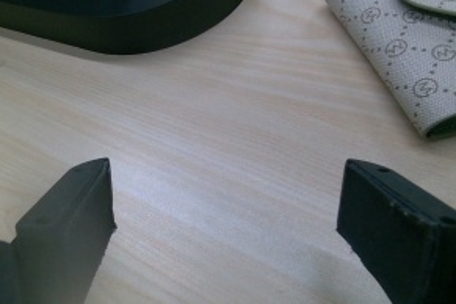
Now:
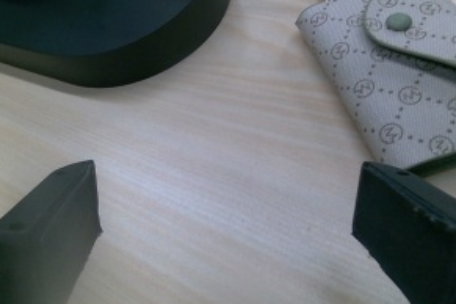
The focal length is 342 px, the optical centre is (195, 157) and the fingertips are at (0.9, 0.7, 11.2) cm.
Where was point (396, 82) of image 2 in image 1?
[429, 41]
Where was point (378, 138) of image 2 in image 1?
[411, 93]
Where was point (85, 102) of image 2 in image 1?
[108, 68]
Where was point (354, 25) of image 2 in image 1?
out of view
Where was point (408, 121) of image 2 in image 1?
[442, 76]
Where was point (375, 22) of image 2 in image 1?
out of view
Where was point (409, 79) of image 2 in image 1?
[442, 38]
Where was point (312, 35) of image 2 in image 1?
[341, 3]
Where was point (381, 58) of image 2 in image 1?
[413, 20]
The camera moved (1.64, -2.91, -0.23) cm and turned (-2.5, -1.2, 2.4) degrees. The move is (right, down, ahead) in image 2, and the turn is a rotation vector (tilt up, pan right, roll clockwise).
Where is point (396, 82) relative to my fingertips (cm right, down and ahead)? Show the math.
In image 1: (429, 41)
Lens distortion: small
Without the rotation = (429, 41) rotated by (2.5, 1.2, -2.4) degrees = (438, 12)
Disparity in y = 12 - 82 = -70 px
Pixels from centre = 12 - 157 = -145 px
Depth = (focal length · move down - pixels from centre · move ahead) / disparity = (342 · (-2.91) - (-145) · (-0.23)) / (-70) = (-995.22 - 33.35) / (-70) = -1028.57 / (-70) = 14.7 cm
Right of the camera = (x - centre x) · depth / focal length = (396 - 195) · 14.7 / 342 = 8.6 cm
Down from the camera = (y - centre y) · depth / focal length = (82 - 157) · 14.7 / 342 = -3.2 cm
From the fingertips = (right, down, depth) - fingertips = (8.6, -3.2, 14.7) - (0.9, 0.7, 11.2) = (7.7, -3.9, 3.5) cm
Between the fingers? no
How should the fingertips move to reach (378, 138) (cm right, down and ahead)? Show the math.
In image 1: (411, 93)
Lens distortion: small
Without the rotation = (411, 93) rotated by (2.5, 1.2, -2.4) degrees = (420, 67)
Disparity in y = 67 - 138 = -71 px
Pixels from centre = 67 - 157 = -90 px
Depth = (focal length · move down - pixels from centre · move ahead) / disparity = (342 · (-2.91) - (-90) · (-0.23)) / (-71) = (-995.22 - 20.7) / (-71) = -1015.92 / (-71) = 14.3 cm
Right of the camera = (x - centre x) · depth / focal length = (378 - 195) · 14.3 / 342 = 7.7 cm
Down from the camera = (y - centre y) · depth / focal length = (138 - 157) · 14.3 / 342 = -0.8 cm
From the fingertips = (right, down, depth) - fingertips = (7.7, -0.8, 14.3) - (0.9, 0.7, 11.2) = (6.8, -1.5, 3.1) cm
Between the fingers? no
